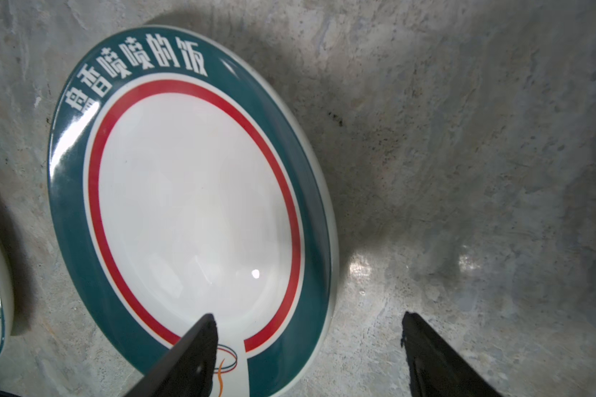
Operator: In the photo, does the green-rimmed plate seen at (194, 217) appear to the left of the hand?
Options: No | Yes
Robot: Yes
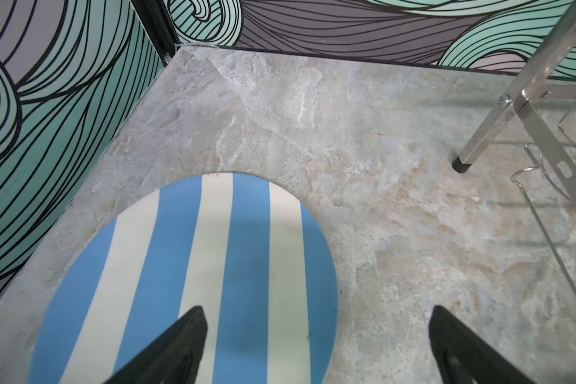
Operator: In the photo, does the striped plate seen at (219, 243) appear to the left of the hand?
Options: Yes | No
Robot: Yes
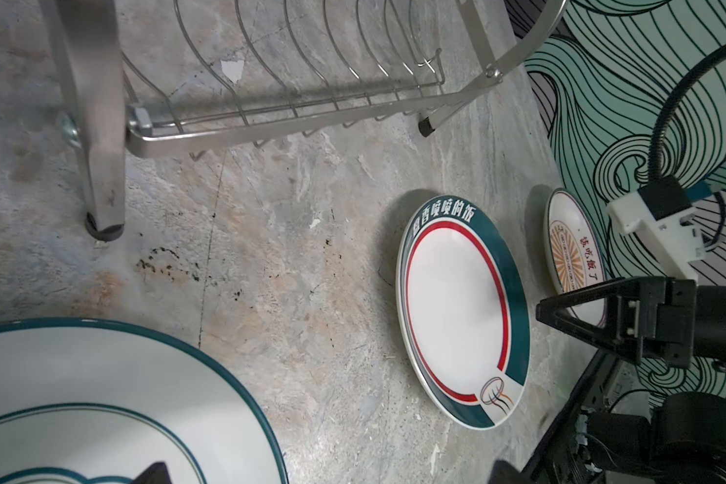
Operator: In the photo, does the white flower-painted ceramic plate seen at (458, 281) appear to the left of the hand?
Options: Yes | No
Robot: No
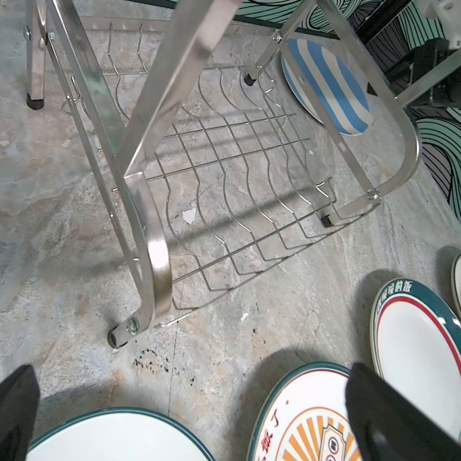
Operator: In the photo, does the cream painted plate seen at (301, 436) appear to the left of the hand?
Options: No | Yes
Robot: No
